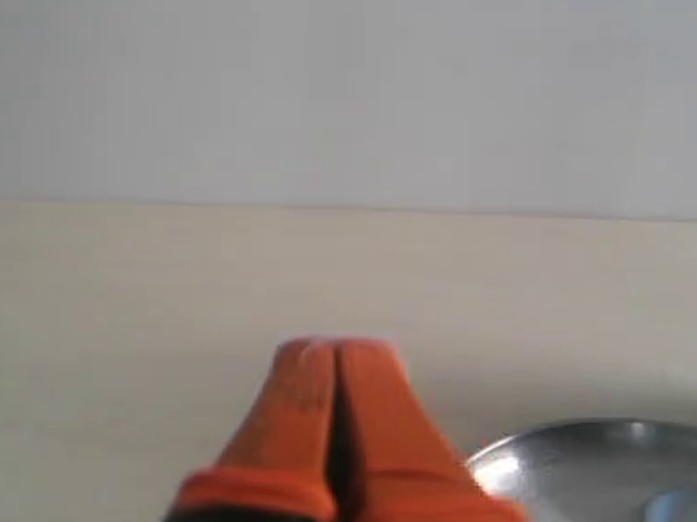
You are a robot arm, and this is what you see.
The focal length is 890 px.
<question>What distance is point <486, 459> from the camera at, in metres? Digits only.</question>
<answer>0.435</answer>
<question>What's the camera depth reading for point <134, 251>, in metres? Digits only.</question>
<answer>0.616</answer>
<question>Compute the depth of point <423, 235> in camera coordinates. In metres, please. Digits only.</question>
<answer>0.672</answer>
<question>what depth is point <129, 139> at
In metres, please. Digits only.</question>
<answer>0.658</answer>
<question>Camera distance of point <87, 195>, in metres? Digits only.</question>
<answer>0.678</answer>
<question>Order point <652, 445> and point <333, 255> by distance to the camera: which is closest?</question>
<answer>point <652, 445></answer>
<question>What is the direct line distance between point <333, 255> and point <129, 139>, in metres? Digits only.</question>
<answer>0.178</answer>
